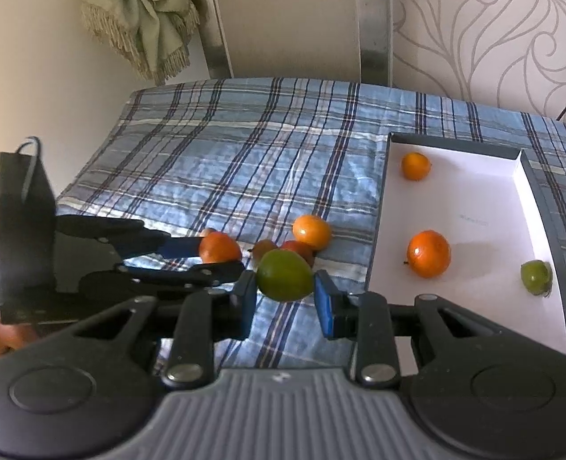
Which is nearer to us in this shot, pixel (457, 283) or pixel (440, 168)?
Pixel (457, 283)
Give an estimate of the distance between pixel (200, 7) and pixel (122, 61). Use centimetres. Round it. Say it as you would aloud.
Twenty centimetres
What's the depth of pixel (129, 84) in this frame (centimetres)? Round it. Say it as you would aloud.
Sixty-one centimetres
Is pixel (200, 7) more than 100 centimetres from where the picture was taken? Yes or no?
No
